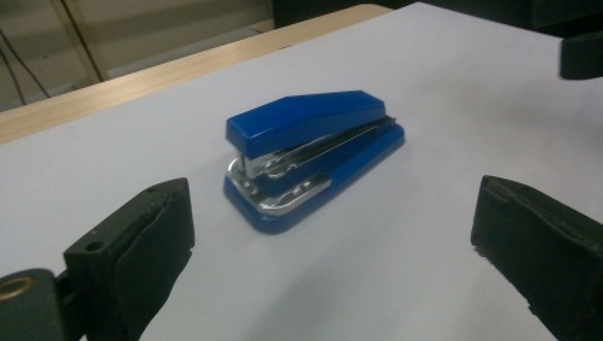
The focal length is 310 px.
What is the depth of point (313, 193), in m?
0.182
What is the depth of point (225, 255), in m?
0.166
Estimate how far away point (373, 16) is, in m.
0.504
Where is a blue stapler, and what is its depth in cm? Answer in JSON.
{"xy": [310, 139], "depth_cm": 17.4}
